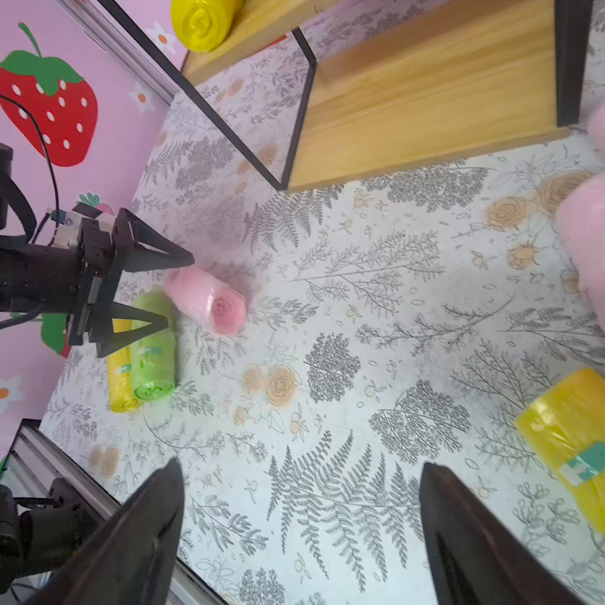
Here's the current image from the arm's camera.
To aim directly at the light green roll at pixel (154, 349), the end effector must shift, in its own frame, down.
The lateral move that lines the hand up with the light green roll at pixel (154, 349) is 7.2 inches to the left.
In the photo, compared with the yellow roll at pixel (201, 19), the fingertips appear lower.
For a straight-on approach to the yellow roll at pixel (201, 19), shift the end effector 3.1 inches to the left and 5.9 inches up.
